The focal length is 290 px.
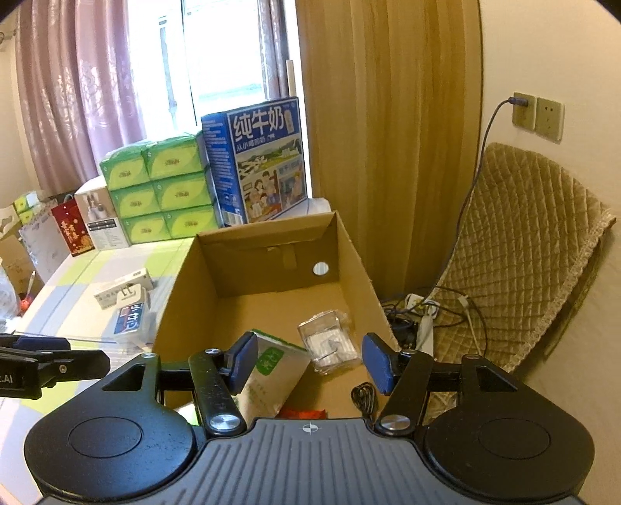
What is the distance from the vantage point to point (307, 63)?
554mm

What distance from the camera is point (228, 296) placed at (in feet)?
1.550

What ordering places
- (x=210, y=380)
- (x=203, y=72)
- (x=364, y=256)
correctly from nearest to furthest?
(x=210, y=380), (x=364, y=256), (x=203, y=72)

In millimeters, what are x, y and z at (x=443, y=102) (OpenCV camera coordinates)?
(355, -440, 621)

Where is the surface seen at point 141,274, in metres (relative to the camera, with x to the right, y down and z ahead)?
(-0.323, 0.011, 0.493)

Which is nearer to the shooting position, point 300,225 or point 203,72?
point 300,225

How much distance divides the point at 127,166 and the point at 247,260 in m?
0.390

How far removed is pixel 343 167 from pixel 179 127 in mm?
1283

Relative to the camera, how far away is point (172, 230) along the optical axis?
64.2 centimetres

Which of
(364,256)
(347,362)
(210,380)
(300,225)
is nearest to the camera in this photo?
(210,380)

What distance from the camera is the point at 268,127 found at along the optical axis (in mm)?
576

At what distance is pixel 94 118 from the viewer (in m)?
1.149

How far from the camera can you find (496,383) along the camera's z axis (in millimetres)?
71

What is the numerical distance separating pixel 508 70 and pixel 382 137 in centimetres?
40.2

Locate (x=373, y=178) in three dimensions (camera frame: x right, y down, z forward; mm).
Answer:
(171, -242, 744)

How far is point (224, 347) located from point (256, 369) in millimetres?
147

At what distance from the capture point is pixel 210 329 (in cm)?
40.2

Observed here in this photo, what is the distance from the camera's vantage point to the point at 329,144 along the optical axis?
2.230 feet

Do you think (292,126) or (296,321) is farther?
(292,126)

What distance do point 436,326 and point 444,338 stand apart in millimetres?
44

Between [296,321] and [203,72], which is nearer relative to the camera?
[296,321]

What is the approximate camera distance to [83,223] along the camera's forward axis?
2.005 ft

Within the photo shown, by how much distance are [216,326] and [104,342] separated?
0.729 feet
